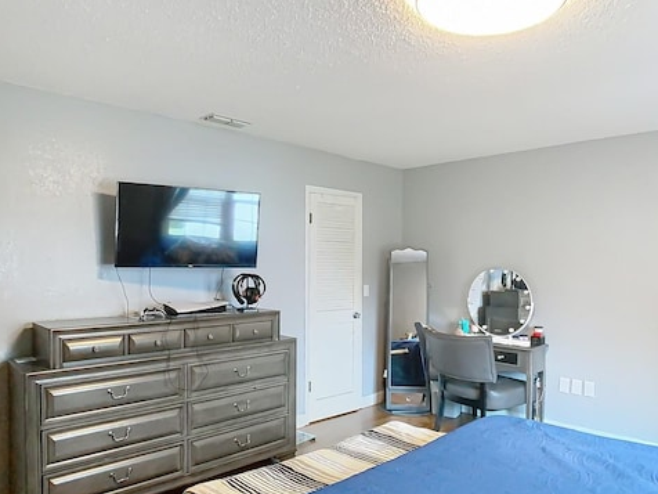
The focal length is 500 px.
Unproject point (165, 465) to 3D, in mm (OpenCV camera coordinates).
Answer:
(-940, 1258, 2874)

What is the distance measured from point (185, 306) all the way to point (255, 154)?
140 centimetres

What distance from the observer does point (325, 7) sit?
6.58 feet

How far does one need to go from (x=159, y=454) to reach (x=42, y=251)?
53.6 inches

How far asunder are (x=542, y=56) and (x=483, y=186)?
2.35m

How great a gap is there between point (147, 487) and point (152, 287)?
4.15ft

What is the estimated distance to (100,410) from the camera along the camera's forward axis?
267cm

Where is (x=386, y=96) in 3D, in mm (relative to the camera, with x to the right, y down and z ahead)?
(342, -884, 3010)

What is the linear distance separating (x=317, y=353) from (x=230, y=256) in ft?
4.44

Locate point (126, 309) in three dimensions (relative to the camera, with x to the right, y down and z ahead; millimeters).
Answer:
(-1318, 410, 3328)

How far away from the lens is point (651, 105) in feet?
10.2

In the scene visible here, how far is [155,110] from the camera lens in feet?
11.1

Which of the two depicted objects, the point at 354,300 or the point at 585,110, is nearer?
the point at 585,110

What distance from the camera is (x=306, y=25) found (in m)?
2.15

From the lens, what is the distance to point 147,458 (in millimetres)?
2811

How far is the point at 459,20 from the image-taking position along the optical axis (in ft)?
6.18

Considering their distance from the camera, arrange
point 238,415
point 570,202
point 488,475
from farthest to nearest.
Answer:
1. point 570,202
2. point 238,415
3. point 488,475

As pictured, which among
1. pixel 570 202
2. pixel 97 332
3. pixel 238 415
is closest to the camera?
pixel 97 332

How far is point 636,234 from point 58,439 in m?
4.03

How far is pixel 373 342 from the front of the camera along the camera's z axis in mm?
5061

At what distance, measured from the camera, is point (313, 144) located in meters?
4.29

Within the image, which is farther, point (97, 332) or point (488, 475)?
point (97, 332)

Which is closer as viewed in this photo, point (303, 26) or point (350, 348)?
point (303, 26)
